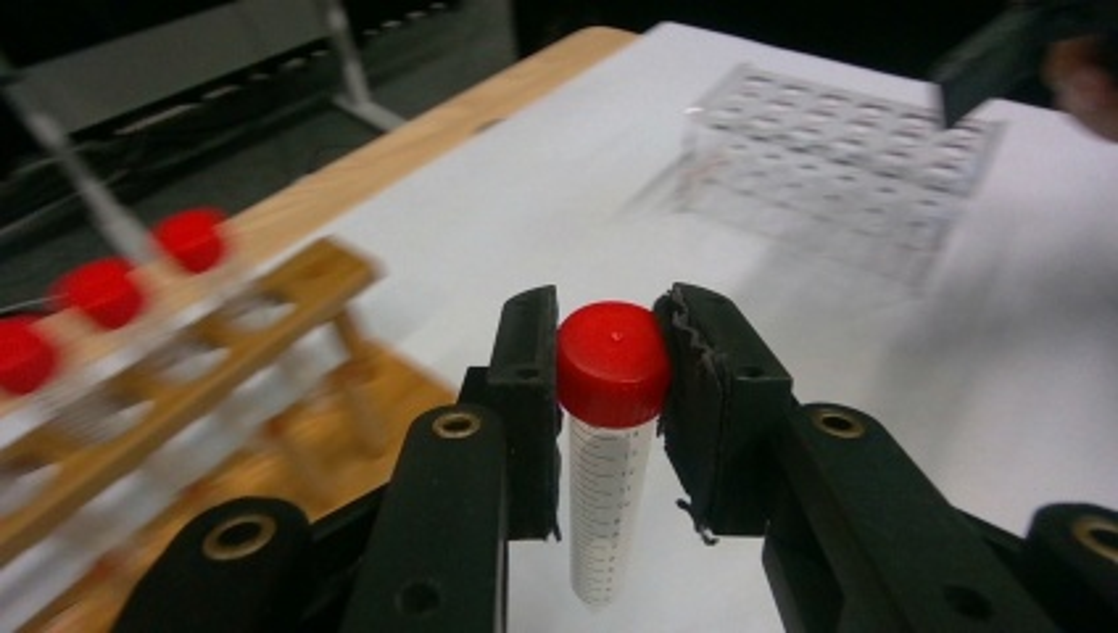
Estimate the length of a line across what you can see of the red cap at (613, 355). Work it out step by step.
Real size: about 2.2 cm
Edge pixels: (613, 301), (613, 425)
Apparent size = 425 - 301 = 124 px
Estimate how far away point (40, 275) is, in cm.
133.8
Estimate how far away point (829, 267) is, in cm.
34.6
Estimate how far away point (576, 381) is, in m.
0.09
